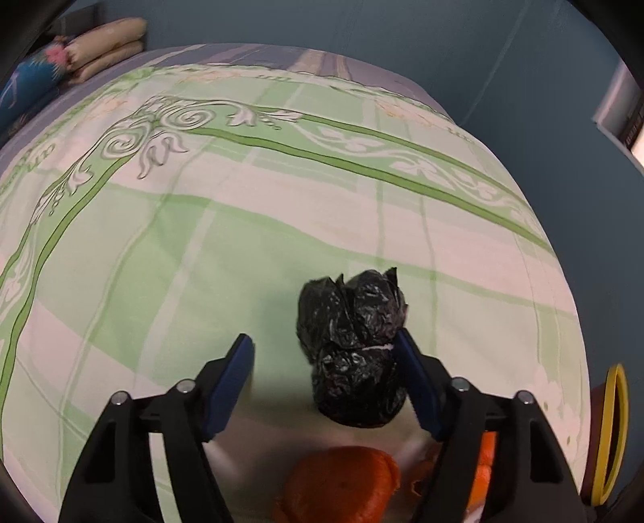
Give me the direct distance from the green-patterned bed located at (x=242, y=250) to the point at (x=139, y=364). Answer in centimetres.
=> 9.2 cm.
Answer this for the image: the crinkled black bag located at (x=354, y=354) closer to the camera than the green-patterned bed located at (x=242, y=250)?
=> Yes.
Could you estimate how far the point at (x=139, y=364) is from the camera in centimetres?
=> 9.8 cm.
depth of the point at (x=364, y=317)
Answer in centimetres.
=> 10.2 cm.
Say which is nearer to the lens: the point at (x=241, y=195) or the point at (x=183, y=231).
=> The point at (x=183, y=231).
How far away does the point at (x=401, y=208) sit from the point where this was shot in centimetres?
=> 20.4 cm.
